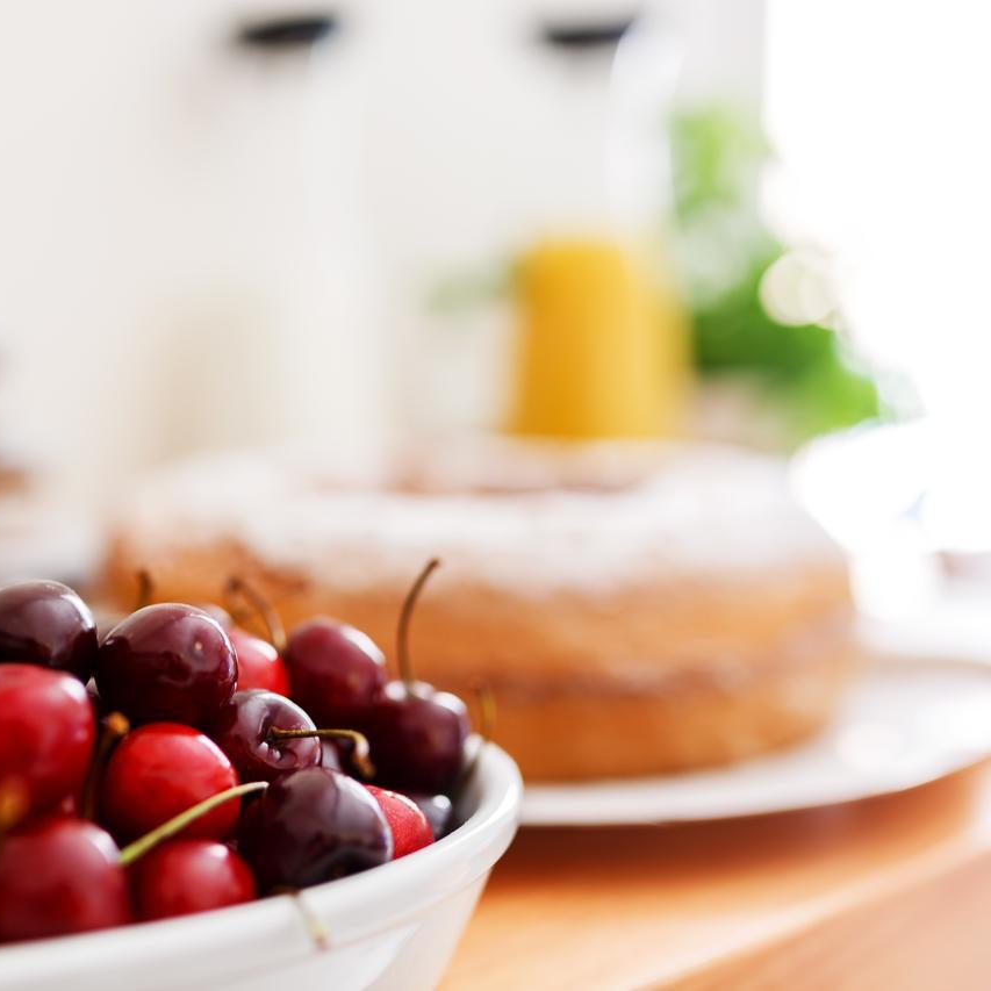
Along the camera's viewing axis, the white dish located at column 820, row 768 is 22 inches out.
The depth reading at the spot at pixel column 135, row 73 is 37 inches.
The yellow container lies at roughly 41 inches from the camera.
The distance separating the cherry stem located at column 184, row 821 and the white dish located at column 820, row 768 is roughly 12 inches.
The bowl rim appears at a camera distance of 11 inches.
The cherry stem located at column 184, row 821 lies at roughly 12 inches from the camera.
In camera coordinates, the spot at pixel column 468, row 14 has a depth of 48 inches.
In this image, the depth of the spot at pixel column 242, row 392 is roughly 37 inches.
